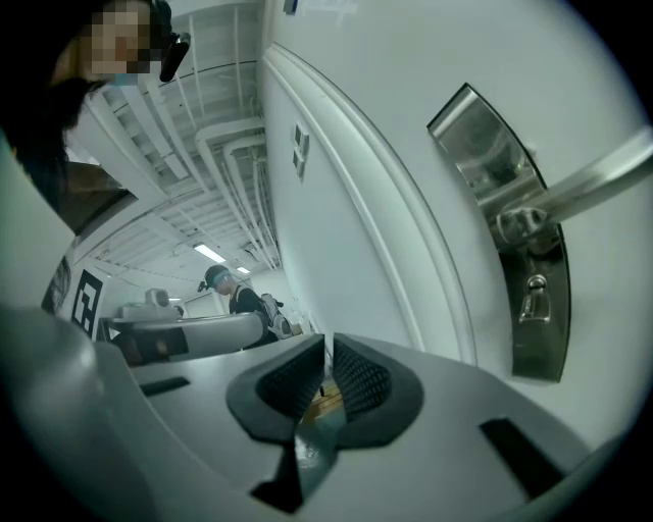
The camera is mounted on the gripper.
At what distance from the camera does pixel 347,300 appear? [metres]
About 0.582 m.
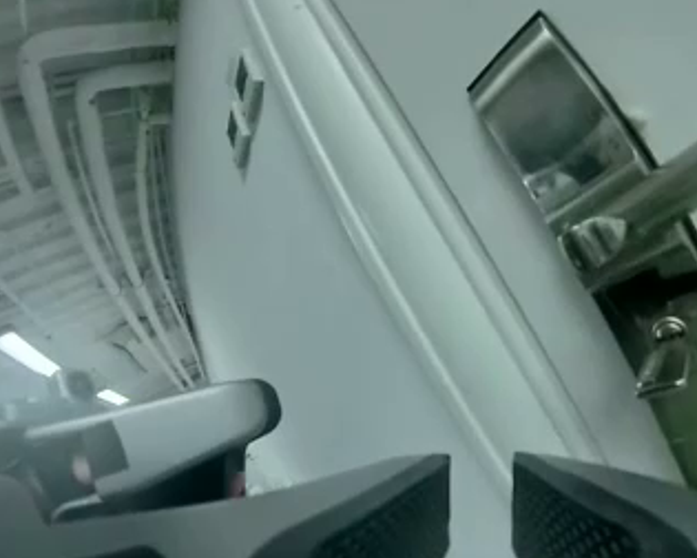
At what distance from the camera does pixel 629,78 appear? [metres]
About 0.111 m.
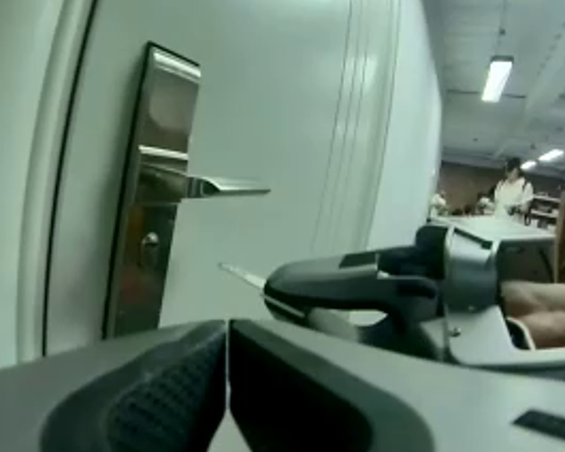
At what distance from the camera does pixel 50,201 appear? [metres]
About 0.214 m.
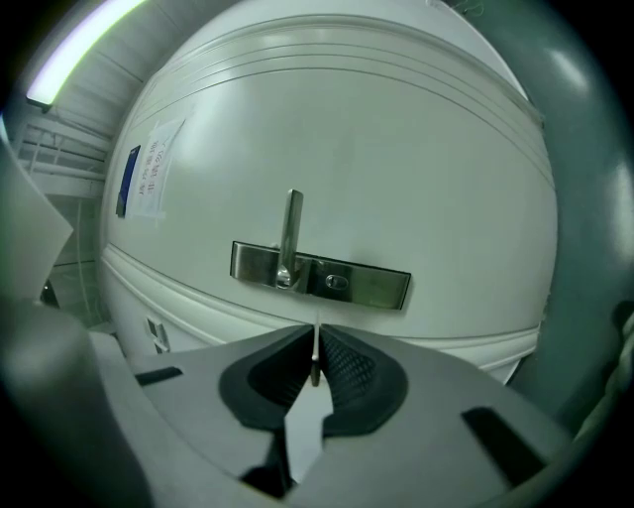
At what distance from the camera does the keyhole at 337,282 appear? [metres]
About 0.241 m.
